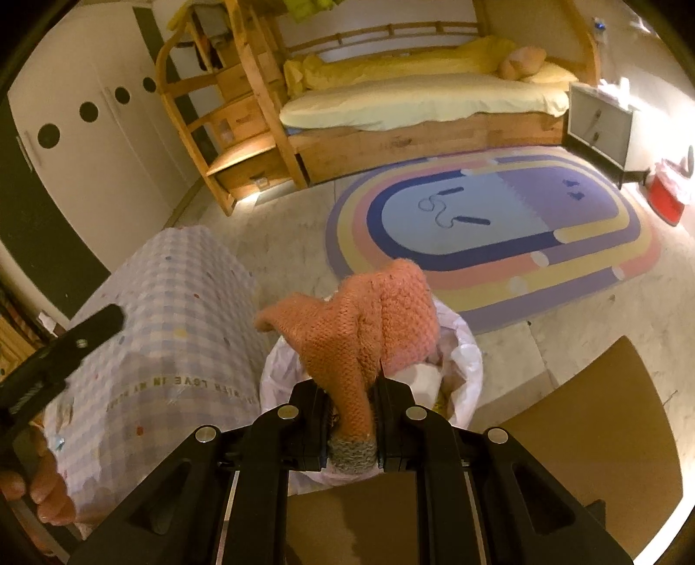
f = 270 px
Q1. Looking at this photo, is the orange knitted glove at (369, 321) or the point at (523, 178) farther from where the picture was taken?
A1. The point at (523, 178).

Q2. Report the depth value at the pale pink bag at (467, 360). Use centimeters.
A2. ~27.7 cm.

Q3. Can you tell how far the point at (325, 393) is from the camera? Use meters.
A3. ~0.088 m.

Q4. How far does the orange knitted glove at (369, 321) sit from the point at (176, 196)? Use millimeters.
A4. ~2171 mm.

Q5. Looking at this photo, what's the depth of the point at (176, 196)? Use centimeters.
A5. ~163.2 cm.

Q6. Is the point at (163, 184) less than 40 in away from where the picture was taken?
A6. No.

